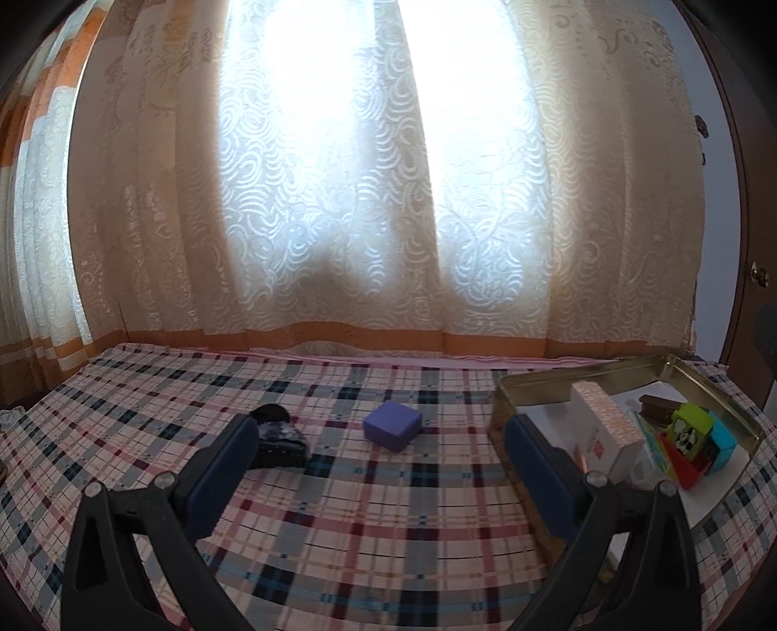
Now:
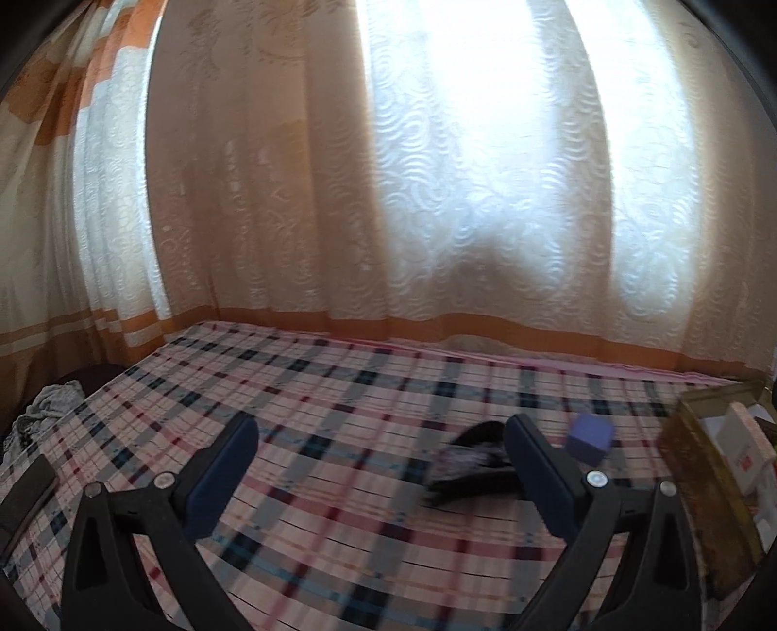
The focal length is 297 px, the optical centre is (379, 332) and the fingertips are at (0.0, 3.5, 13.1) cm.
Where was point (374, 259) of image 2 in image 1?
[228, 281]
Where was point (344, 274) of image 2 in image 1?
[207, 296]
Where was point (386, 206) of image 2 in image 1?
[229, 236]
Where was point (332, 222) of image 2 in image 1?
[194, 253]
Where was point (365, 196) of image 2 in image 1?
[216, 230]
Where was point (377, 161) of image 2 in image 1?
[221, 199]
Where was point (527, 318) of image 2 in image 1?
[361, 320]
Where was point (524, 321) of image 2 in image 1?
[360, 323]
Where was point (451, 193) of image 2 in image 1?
[284, 217]
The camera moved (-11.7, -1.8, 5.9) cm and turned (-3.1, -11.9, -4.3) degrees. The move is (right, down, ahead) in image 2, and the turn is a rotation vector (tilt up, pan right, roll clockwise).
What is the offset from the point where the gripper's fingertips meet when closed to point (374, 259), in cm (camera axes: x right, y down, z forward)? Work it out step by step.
In image 1: (228, 281)
Lens distortion: too large to triangulate
Estimated depth ~ 33.9 cm
Right of the camera ~ -0.6 cm
Down from the camera ~ -8.5 cm
Offset = (right, down, depth) - fingertips = (-0.6, -8.5, 33.9) - (0.0, 3.5, 13.1) = (-0.6, -12.0, 20.8) cm
Between the fingers? no
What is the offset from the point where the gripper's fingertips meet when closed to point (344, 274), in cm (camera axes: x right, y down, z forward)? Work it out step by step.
In image 1: (207, 296)
Lens distortion: too large to triangulate
Estimated depth ~ 36.2 cm
Right of the camera = (x - centre x) * depth / focal length = (344 - 379) * 36.2 / 297 = -4.3 cm
Down from the camera = (y - centre y) * depth / focal length = (274 - 332) * 36.2 / 297 = -7.1 cm
Offset = (right, down, depth) - fingertips = (-4.3, -7.1, 36.2) - (0.0, 3.5, 13.1) = (-4.3, -10.6, 23.1) cm
Between the fingers? no
